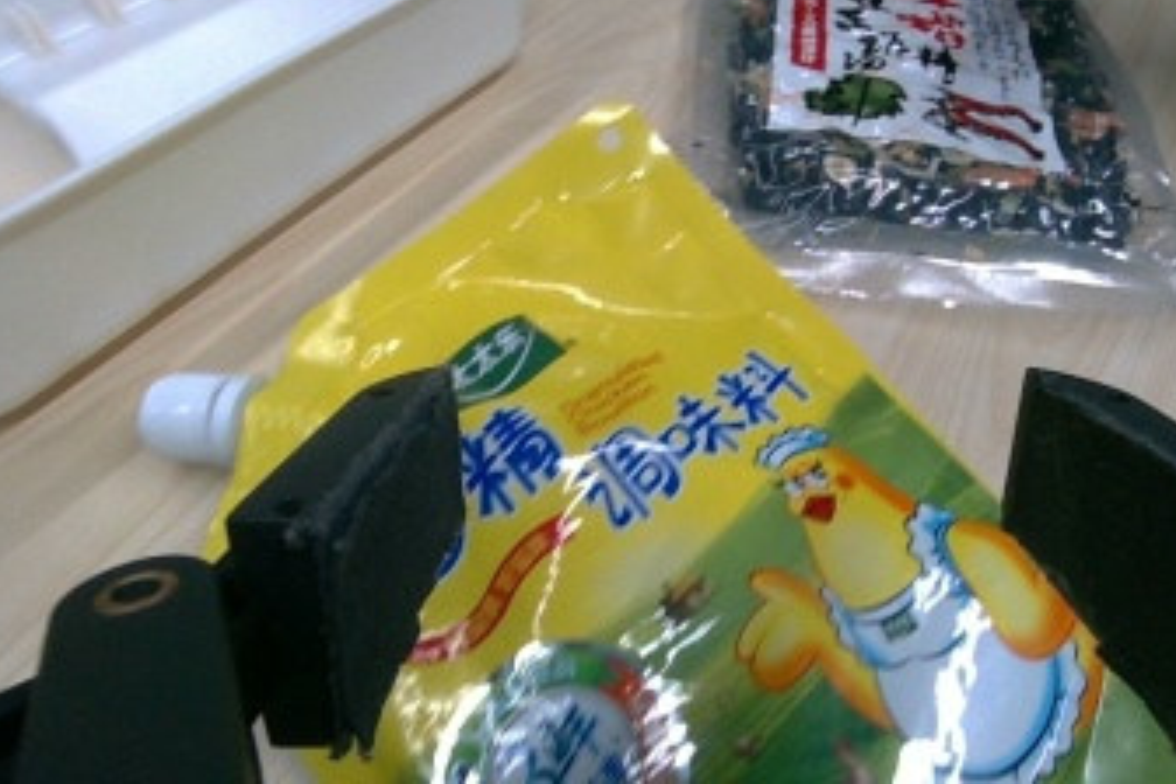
1. Which of the image's two halves, left or right, should you print if you want the white cap at (190, 407) in the print?
Left.
2. A list of the two items meant to run from left to right was accidentally written right to left. Which item heads that mistaken list, the white cap at (190, 407) or the yellow pouch?
The yellow pouch.
3. Cropping slivers off the image's lower edge, which object is lost sooner, the yellow pouch or the white cap at (190, 407)?
The yellow pouch.
